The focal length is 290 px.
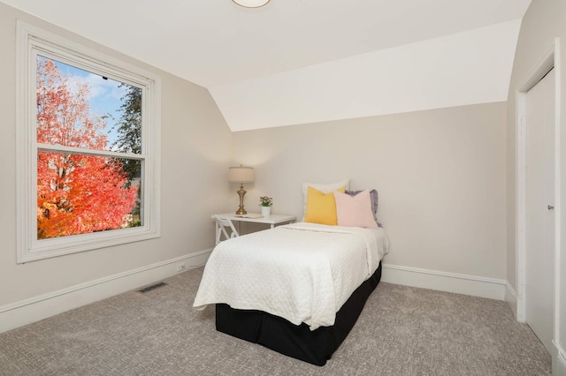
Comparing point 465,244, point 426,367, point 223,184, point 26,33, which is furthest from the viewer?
point 223,184

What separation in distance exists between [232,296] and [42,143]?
203 cm

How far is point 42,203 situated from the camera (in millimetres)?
2461

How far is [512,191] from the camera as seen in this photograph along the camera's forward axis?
2572 millimetres

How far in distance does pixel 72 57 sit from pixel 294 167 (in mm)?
2621

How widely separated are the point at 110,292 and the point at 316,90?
122 inches

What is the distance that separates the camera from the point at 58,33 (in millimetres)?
2479

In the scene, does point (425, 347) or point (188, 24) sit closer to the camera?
point (425, 347)

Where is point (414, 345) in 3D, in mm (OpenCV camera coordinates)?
(888, 1067, 1974)

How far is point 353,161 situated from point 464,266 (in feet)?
5.28

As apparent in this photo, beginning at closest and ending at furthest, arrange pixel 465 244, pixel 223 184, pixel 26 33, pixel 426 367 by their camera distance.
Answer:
pixel 426 367 < pixel 26 33 < pixel 465 244 < pixel 223 184

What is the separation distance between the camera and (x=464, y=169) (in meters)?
2.98

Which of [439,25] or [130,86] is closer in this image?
[439,25]

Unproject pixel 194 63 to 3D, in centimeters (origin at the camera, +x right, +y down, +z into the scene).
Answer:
(-98, -138, 321)

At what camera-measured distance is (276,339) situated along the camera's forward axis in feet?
6.30

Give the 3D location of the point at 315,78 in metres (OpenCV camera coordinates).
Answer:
(0.37, -1.26, 3.38)

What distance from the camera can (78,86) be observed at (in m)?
2.71

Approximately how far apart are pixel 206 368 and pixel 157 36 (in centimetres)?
271

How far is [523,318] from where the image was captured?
90.1 inches

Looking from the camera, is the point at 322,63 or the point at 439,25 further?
the point at 322,63

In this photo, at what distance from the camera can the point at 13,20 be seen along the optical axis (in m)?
2.21

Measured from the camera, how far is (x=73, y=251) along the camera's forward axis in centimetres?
259

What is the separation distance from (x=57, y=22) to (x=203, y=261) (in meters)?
2.95
